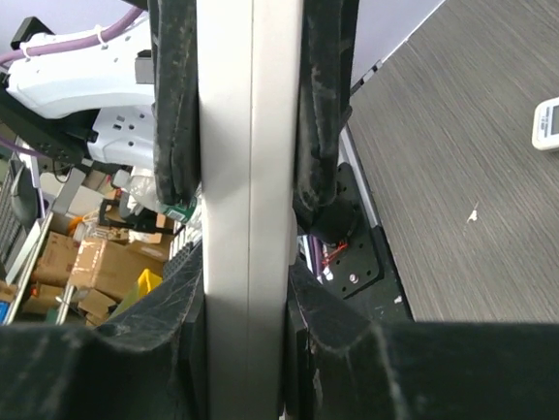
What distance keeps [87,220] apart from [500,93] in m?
3.591

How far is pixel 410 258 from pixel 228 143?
42.1cm

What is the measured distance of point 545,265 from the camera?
354 mm

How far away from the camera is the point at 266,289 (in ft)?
0.311

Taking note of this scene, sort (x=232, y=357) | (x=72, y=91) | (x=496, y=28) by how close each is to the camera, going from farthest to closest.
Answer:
(x=496, y=28)
(x=72, y=91)
(x=232, y=357)

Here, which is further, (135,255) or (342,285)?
(135,255)

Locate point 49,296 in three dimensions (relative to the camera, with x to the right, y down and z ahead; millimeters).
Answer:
(-1895, 712, 3355)

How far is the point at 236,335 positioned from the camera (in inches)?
3.86

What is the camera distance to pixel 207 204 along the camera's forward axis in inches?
3.36

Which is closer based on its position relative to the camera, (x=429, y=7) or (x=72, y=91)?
(x=72, y=91)

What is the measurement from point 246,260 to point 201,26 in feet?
0.157

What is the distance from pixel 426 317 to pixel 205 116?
400mm

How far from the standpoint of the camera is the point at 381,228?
1.711 feet

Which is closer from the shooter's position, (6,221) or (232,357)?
(232,357)

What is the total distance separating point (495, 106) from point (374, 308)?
25.5 cm

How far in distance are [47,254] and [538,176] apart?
12.284ft

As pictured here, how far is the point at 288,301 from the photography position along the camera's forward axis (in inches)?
3.72

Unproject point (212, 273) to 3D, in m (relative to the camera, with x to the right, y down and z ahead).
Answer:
(-0.015, 0.014, 0.093)

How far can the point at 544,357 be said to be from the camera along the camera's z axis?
0.034 m

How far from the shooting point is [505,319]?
1.193ft

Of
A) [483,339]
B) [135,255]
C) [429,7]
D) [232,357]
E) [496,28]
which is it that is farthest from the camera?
[135,255]

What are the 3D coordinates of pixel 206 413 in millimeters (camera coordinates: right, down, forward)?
(-18, 50, 102)

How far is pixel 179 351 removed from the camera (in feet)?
0.214
